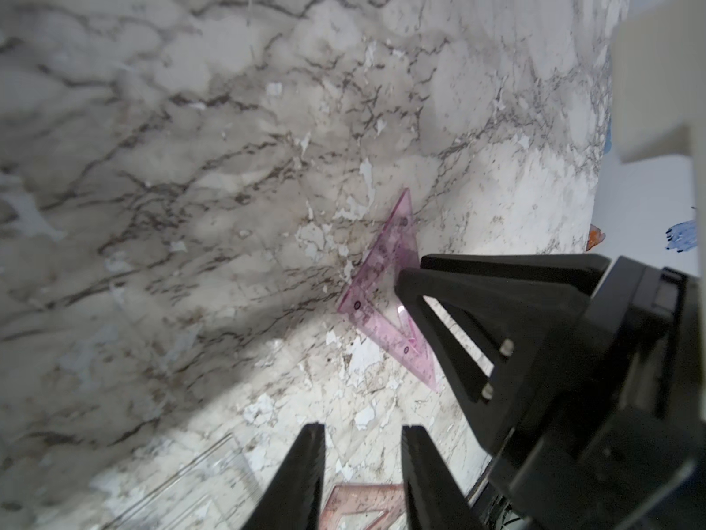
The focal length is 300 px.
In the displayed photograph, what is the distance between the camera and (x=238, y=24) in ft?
0.29

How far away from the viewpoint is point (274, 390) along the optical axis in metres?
0.12

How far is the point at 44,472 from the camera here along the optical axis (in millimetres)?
77

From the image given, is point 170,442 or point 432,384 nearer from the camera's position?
point 170,442

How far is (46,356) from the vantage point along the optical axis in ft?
0.24

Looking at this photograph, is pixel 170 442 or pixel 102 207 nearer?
pixel 102 207

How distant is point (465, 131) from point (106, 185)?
174 mm

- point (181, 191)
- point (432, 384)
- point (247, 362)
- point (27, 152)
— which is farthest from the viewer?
point (432, 384)

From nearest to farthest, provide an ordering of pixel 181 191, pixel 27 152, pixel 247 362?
pixel 27 152
pixel 181 191
pixel 247 362

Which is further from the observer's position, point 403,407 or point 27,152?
point 403,407

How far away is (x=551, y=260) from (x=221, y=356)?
0.15m

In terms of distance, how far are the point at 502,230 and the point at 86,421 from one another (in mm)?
258

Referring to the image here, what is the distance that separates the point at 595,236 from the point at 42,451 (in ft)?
2.21

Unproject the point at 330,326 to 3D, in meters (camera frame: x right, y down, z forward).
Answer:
(-0.010, 0.026, 0.133)

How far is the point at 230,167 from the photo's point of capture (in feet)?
0.31

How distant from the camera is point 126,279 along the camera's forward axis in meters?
0.08

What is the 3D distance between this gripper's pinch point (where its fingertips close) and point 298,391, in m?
0.04

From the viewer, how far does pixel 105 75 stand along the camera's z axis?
7.2 centimetres

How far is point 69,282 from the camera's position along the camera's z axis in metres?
0.07

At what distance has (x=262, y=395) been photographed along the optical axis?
0.12m

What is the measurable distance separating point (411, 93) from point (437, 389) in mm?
179

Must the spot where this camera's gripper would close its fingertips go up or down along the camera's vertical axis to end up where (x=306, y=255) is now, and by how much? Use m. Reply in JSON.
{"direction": "up", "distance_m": 0.055}

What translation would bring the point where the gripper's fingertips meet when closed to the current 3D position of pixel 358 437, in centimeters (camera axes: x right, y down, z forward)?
(0.0, 3.6, 6.7)

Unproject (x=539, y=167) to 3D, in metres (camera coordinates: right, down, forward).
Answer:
(0.171, -0.083, 0.267)

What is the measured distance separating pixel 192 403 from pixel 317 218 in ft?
0.24

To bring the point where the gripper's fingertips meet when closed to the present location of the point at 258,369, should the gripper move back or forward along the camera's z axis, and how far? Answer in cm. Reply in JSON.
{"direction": "forward", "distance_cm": 1.9}

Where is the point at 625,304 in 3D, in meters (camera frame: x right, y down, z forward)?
(0.090, 0.012, 0.095)
